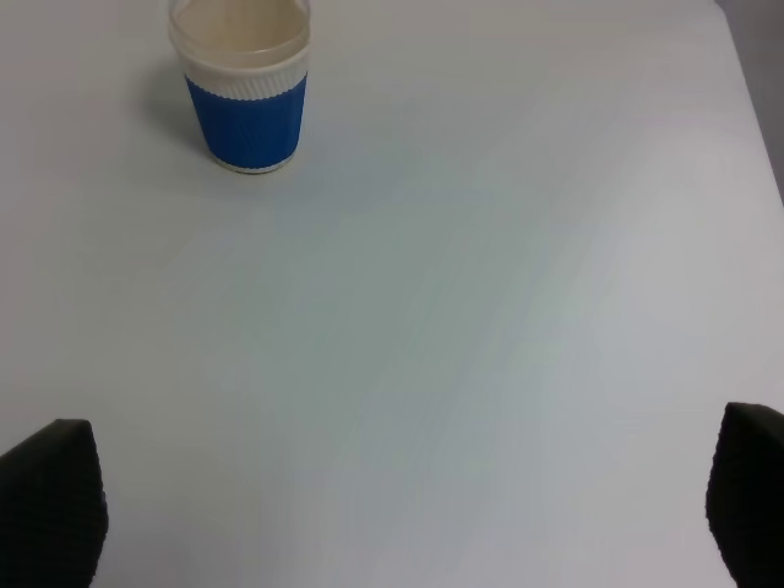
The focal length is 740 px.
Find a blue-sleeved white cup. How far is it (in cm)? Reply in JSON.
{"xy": [241, 85], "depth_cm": 32.0}
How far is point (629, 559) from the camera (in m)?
0.278
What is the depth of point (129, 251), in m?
0.336
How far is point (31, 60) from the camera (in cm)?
40.2
